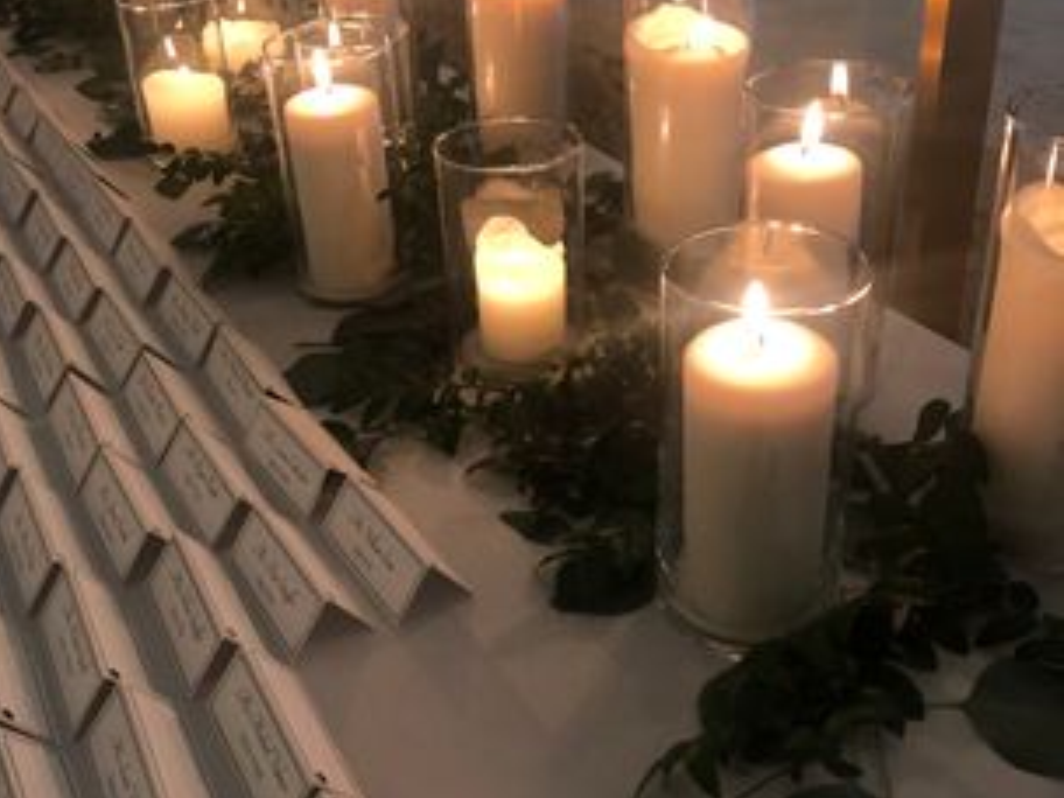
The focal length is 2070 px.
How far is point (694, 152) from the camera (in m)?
1.203
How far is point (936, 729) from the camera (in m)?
0.882
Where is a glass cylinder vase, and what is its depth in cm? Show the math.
Pixel: (757, 421)
Opposite edges: (740, 642), (771, 222)
Span in the image = sqrt((771 - 740)^2 + (642 - 222)^2) = 421 px
Physical span: about 18.5 cm
Distance from the camera = focal length * physical span / span in the image = 2070 * 18.5 / 421 = 91.0 cm
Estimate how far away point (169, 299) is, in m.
1.299
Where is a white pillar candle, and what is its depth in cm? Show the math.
Pixel: (754, 470)
Opposite edges: (747, 638), (761, 285)
Span in the image = sqrt((761 - 747)^2 + (638 - 285)^2) = 353 px
Physical span: about 15.4 cm
Distance from the camera = focal length * physical span / span in the image = 2070 * 15.4 / 353 = 90.3 cm
